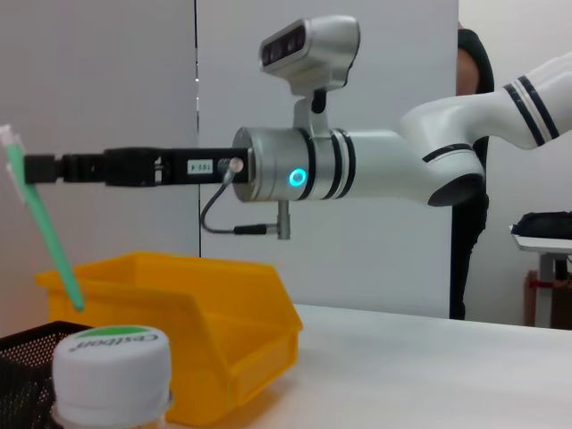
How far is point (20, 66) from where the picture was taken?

Approx. 55.9 cm.

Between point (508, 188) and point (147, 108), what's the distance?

Approx. 241.7 cm.

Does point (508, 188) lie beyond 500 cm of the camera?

Nope.

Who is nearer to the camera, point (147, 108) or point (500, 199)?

Point (147, 108).

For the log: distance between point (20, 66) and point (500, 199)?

Approx. 263.3 cm.

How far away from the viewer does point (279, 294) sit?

Approx. 56.1 cm.

